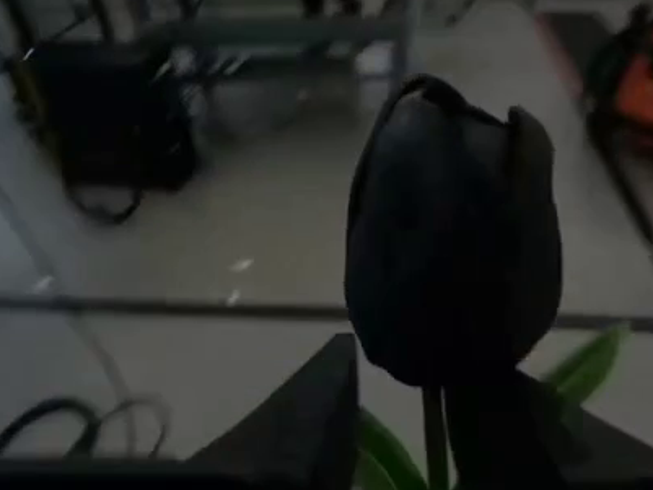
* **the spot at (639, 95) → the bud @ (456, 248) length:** 2.6 m
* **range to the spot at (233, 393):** 1.5 m
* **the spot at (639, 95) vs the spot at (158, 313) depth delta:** 0.4 m
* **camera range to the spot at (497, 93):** 2.9 m
